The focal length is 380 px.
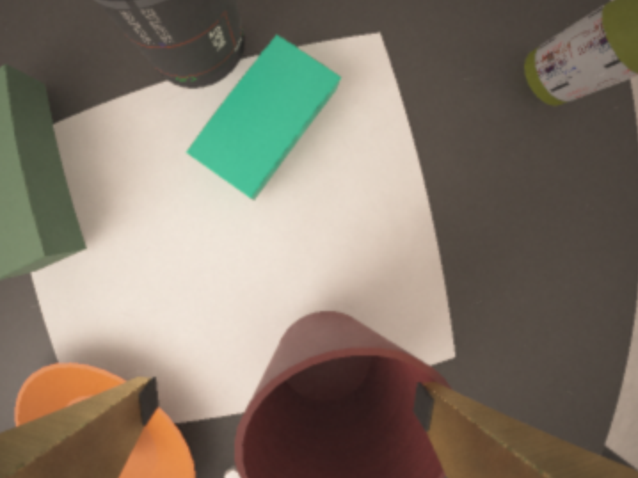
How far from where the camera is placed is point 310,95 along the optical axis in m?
0.200

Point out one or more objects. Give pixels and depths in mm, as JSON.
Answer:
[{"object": "block", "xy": [16, 175], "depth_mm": 166}, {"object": "plate", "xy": [151, 462], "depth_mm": 227}, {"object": "box", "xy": [263, 116], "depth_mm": 198}, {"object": "cup", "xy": [336, 429], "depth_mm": 205}]

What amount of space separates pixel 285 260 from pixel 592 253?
0.789ft

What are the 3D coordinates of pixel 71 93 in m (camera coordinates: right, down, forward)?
(-0.168, -0.102, 0.212)

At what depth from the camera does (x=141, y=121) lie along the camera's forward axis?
0.218 metres

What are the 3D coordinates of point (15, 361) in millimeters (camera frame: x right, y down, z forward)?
(-232, 95, 218)

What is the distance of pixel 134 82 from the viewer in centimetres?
21.6

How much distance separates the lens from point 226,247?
0.228 metres

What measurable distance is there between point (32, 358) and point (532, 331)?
14.73 inches

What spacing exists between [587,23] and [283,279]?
24.8 cm

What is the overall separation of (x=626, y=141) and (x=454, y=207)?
19.1 centimetres

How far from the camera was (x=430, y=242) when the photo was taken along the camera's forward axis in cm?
23.8

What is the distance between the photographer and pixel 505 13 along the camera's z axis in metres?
0.236

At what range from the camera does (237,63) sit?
218 mm

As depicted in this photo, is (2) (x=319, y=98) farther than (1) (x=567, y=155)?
No

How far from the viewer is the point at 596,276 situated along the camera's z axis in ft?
0.834
